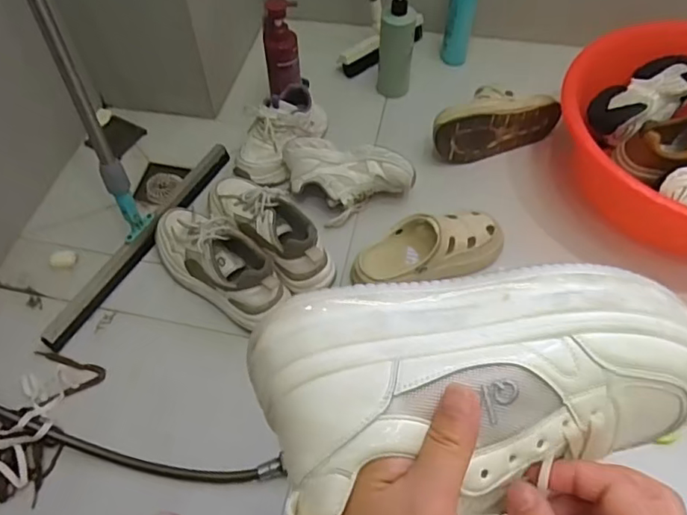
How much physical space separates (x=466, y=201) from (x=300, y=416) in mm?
834

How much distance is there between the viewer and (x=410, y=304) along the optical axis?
0.28 m

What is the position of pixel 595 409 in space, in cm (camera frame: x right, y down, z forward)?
(12.1, 7.3, 26.9)

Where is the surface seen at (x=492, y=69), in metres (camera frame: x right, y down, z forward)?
(0.324, -0.411, 1.219)

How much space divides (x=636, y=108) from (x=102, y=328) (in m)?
1.01

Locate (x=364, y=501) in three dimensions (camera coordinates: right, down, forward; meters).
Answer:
(0.008, 0.101, 0.229)

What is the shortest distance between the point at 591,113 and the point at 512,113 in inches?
6.22

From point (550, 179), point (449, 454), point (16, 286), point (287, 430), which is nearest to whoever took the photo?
point (449, 454)

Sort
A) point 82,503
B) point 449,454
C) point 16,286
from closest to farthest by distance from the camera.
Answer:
point 449,454
point 82,503
point 16,286

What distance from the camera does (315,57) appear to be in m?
1.25

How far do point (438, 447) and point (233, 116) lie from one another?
1.04 m

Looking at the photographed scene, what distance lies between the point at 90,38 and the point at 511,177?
84.8cm

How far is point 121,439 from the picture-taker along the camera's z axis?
29.76 inches

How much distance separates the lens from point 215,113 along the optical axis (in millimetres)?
1161

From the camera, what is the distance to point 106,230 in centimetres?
103.7

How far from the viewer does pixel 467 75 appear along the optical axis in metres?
1.22

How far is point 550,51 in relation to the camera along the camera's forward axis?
4.077 feet

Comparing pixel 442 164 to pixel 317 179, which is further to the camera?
pixel 442 164

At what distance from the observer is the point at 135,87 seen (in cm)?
113.0

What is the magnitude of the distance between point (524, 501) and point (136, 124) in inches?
43.03

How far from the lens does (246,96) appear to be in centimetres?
117.6

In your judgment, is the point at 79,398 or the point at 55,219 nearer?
the point at 79,398

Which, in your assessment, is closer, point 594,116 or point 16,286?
point 16,286
